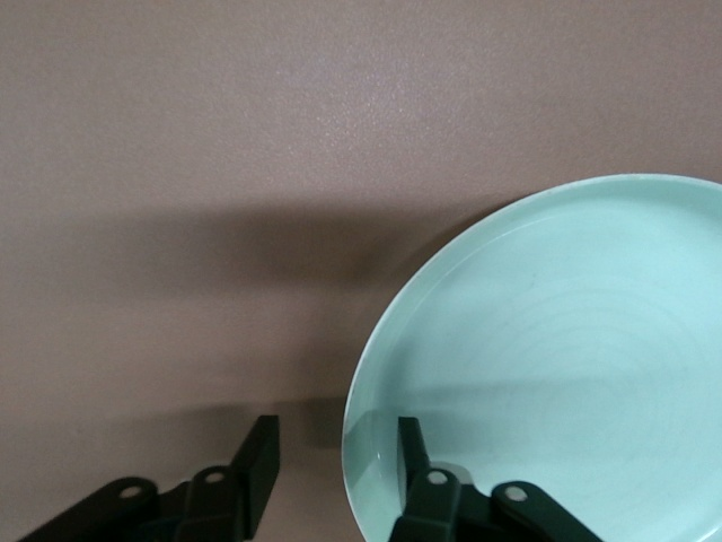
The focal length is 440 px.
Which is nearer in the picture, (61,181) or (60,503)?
(61,181)

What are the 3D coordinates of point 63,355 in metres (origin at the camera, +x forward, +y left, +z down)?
(0.156, 0.108, 0.029)

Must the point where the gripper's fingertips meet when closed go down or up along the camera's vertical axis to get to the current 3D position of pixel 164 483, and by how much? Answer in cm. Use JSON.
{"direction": "down", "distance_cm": 1.9}

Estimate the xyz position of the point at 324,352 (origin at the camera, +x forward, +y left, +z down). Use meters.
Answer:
(0.160, 0.015, 0.028)

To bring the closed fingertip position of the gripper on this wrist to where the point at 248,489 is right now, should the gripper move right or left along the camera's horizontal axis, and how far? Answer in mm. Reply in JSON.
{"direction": "left", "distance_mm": 23}

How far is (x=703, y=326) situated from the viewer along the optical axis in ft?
0.528

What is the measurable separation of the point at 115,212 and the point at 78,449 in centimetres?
9.3

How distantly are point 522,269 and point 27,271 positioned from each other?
6.75 inches

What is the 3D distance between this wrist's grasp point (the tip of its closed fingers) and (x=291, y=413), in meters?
0.020

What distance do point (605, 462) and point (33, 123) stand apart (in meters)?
0.239

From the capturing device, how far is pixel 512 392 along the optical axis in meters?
0.165

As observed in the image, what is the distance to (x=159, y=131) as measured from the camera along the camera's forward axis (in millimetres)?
140

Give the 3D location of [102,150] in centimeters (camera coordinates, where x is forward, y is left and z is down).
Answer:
(14.1, 8.5, -4.1)

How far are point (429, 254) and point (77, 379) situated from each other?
0.136m

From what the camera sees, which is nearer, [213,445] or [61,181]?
[61,181]

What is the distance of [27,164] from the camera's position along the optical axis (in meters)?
0.141

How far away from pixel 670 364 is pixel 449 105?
0.127 meters

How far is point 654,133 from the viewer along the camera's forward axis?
0.479 feet

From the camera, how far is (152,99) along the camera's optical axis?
0.138 meters

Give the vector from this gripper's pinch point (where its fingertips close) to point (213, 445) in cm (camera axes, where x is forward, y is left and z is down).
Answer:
(0.2, 4.7, 0.3)

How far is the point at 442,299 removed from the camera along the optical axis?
15.4 centimetres

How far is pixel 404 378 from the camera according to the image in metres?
0.160

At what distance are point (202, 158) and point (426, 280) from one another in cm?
8.4

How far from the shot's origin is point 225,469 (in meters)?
0.120

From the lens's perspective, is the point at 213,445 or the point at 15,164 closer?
the point at 15,164
